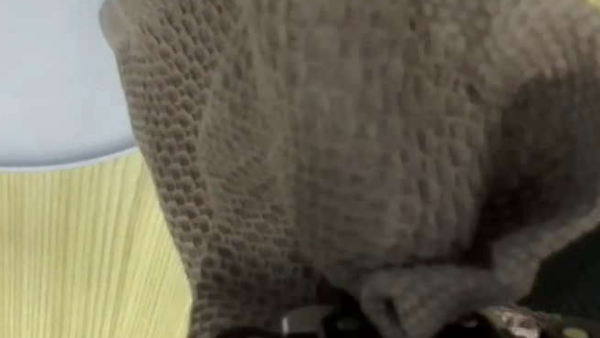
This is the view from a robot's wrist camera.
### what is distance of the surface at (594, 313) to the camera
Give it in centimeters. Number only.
70.1

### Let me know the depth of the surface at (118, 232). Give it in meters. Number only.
0.391

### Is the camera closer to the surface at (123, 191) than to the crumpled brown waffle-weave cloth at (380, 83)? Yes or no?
no

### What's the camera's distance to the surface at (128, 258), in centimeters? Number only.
40.8

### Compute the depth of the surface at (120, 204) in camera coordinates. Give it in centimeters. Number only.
37.6

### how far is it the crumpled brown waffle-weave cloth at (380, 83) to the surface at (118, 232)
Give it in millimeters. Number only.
291

